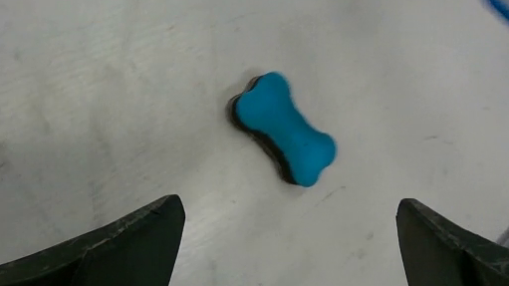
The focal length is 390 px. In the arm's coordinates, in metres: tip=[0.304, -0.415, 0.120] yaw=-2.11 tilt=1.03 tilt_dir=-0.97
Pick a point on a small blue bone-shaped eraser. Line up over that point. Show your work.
Small blue bone-shaped eraser: pixel (264, 111)
Going straight down, the gripper lands at: (199, 191)
Gap right in the image: about 0.030 m
Gap up in the image: about 0.047 m
Image right, in the arm's axes = (cos(yaw), sin(yaw)) = (cos(-2.11), sin(-2.11)) = (-0.513, -0.858)
Image up, in the arm's axes = (-sin(yaw), cos(yaw)) = (0.858, -0.513)
Move = gap right * image right + gap up * image up = 0.030 * (-0.513, -0.858) + 0.047 * (0.858, -0.513) = (0.025, -0.050) m
Target = tip + move = (0.304, -0.415) + (0.025, -0.050) = (0.329, -0.465) m
Length of the move = sqrt(0.025^2 + (-0.050)^2) = 0.056 m
Lined up already (within 0.02 m)? 0.056 >= 0.02, so no
